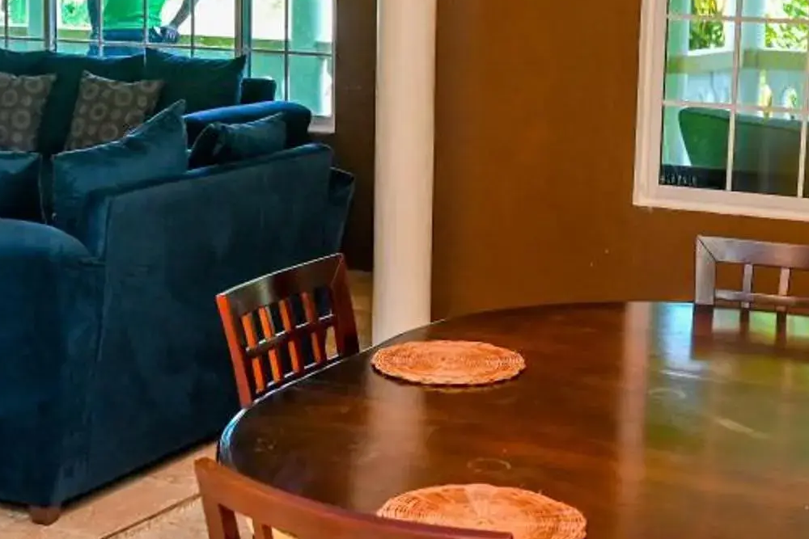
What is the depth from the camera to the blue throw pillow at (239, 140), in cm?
498.4
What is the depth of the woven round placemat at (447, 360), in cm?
305.5
